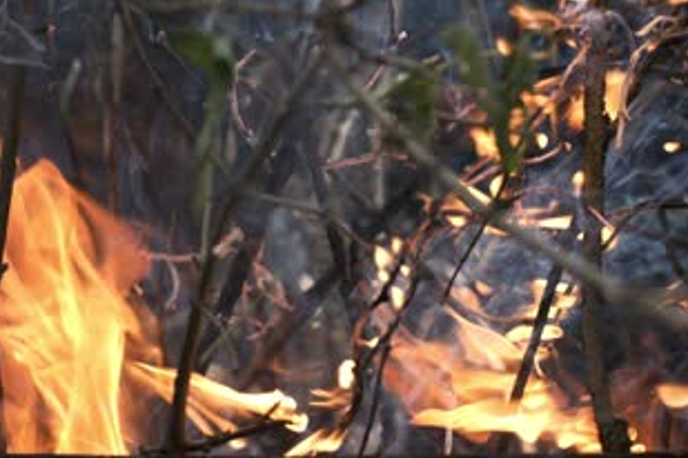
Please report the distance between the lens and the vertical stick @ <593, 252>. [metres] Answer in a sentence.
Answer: The camera sees the vertical stick @ <593, 252> at a depth of 1.73 m.
